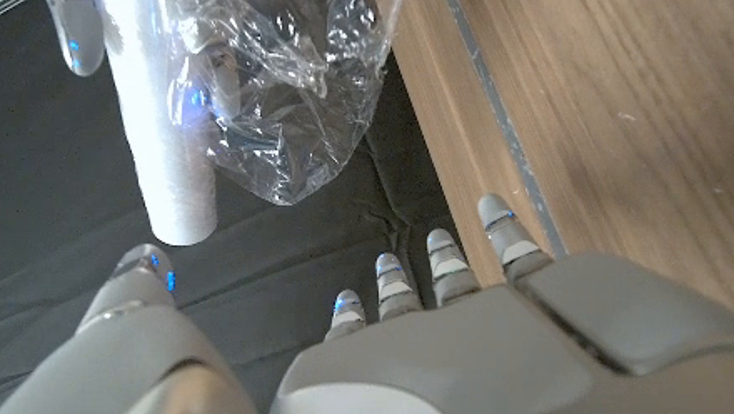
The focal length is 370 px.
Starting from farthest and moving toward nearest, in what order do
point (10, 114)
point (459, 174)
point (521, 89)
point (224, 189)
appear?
point (10, 114), point (224, 189), point (459, 174), point (521, 89)

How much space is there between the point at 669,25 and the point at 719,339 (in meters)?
0.113

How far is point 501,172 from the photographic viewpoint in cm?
30.6

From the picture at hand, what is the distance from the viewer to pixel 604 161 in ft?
0.587

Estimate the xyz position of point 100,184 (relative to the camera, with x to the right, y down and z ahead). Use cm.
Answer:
(-46.4, -3.6, 61.5)

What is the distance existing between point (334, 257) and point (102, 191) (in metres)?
0.423

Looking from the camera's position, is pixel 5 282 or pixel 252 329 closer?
pixel 252 329

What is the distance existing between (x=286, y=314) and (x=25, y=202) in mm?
532

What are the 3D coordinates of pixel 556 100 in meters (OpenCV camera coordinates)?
(0.097, -0.050, 0.203)

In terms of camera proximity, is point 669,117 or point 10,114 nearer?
point 669,117

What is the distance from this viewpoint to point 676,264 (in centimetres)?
15.4

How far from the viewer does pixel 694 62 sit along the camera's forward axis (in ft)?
0.409

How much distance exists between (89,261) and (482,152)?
0.624 metres

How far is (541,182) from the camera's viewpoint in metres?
0.244

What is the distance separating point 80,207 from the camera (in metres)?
0.609

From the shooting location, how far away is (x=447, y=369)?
0.060 meters

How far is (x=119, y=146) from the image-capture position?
24.88 inches
